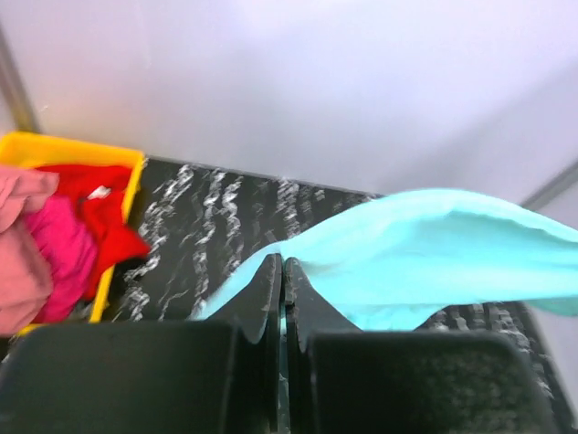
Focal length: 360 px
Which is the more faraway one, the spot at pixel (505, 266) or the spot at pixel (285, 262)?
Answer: the spot at pixel (505, 266)
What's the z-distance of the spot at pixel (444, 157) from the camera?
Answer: 82.0 cm
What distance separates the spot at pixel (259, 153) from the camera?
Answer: 79.6 cm
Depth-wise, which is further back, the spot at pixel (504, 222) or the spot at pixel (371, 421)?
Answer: the spot at pixel (504, 222)
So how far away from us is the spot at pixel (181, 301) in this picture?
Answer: 63.0 cm
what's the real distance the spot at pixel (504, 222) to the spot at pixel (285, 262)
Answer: 11.8 cm
